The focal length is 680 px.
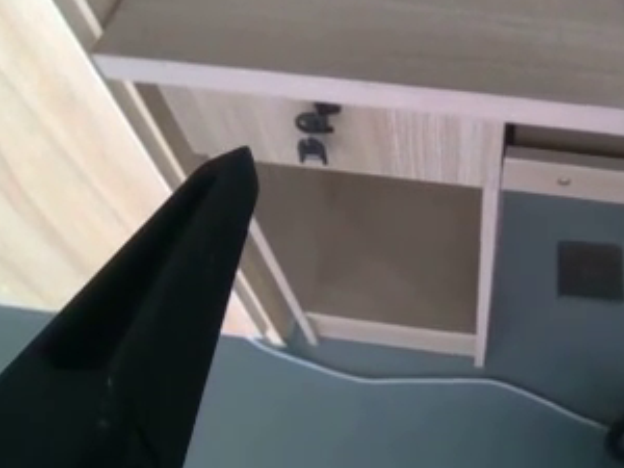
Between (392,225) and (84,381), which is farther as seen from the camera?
(392,225)

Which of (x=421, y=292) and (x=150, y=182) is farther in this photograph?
(x=421, y=292)

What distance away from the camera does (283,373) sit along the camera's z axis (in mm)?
1134

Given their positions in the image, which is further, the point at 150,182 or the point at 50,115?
the point at 150,182

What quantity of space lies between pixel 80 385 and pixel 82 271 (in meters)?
0.923

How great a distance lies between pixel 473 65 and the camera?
47.8cm

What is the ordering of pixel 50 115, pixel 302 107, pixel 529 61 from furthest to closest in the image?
1. pixel 50 115
2. pixel 302 107
3. pixel 529 61

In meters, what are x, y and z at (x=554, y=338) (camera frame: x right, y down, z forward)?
(0.386, 0.169, 1.071)

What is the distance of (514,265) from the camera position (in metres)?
1.143

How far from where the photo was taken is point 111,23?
552 mm

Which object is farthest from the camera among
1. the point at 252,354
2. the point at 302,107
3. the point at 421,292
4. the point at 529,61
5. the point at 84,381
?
the point at 252,354

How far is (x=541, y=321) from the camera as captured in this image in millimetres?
1088

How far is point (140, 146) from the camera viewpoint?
0.656 m

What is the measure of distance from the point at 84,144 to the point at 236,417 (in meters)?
0.574

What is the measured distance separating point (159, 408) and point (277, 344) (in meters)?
1.037

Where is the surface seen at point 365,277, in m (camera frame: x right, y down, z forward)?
(0.081, 0.065, 1.042)

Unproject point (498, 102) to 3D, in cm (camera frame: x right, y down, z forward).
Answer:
(12.9, -9.1, 46.6)

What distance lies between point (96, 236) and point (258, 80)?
16.33 inches

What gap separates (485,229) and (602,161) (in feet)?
0.592

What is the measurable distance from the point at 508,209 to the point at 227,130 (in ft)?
2.408

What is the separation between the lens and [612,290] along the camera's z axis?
1089mm

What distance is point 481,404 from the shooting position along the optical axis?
1.054 meters

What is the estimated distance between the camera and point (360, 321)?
3.341ft
